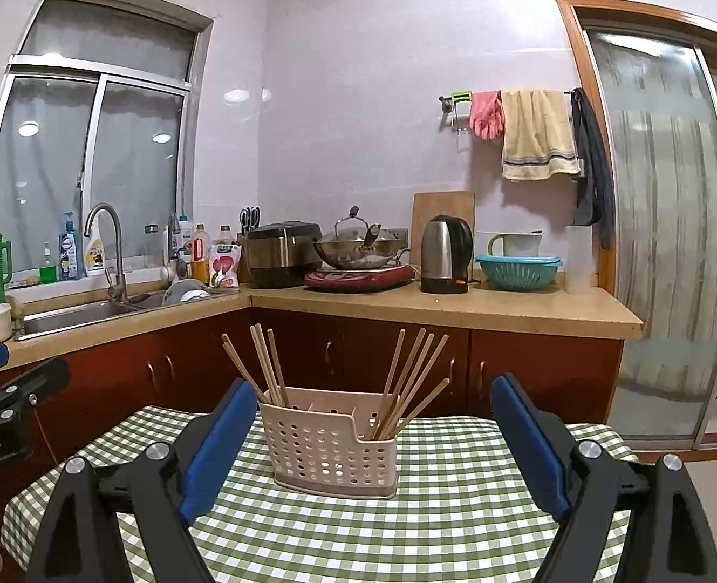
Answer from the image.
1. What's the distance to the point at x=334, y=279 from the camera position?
105.6cm
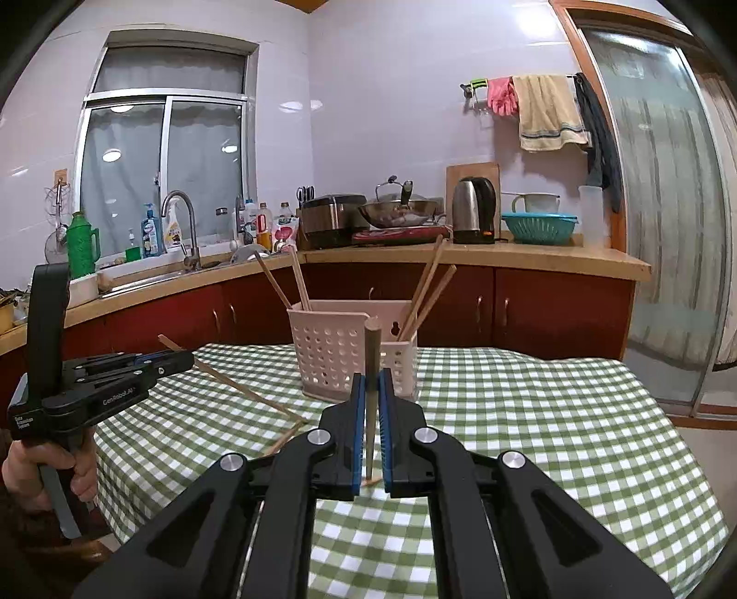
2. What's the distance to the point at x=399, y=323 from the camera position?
41.2cm
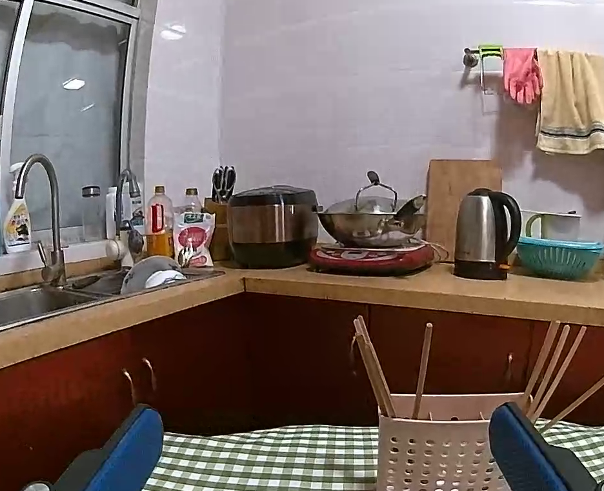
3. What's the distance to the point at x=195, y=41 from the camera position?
162.5cm
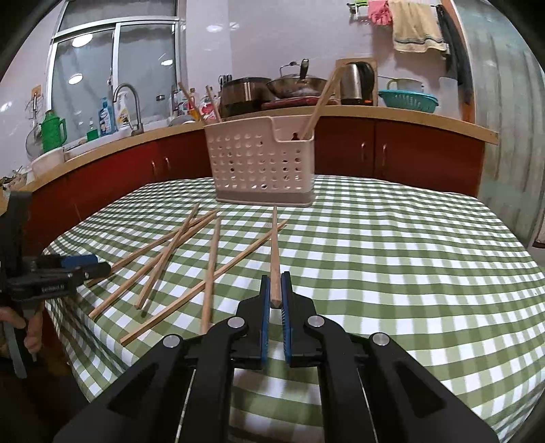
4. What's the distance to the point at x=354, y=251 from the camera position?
22.1cm
